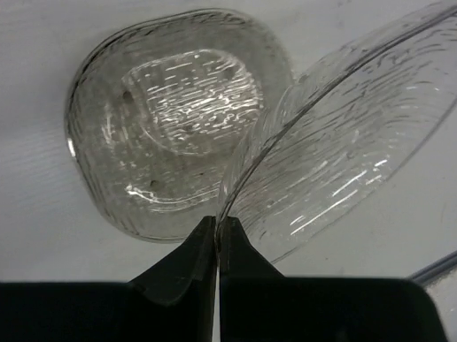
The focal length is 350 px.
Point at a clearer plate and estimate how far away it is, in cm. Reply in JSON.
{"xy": [166, 97], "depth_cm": 21.8}
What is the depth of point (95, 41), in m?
0.188
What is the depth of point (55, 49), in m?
0.182
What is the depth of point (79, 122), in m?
0.202
